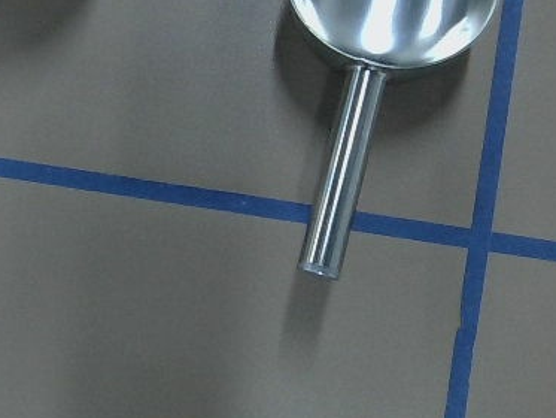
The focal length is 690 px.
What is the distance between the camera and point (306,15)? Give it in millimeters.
319 mm
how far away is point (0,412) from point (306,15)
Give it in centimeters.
24.7 cm
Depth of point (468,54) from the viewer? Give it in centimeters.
35.4 cm
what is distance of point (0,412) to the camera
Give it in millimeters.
342 mm
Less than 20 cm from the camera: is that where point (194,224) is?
No
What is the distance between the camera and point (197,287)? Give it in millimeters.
346 mm
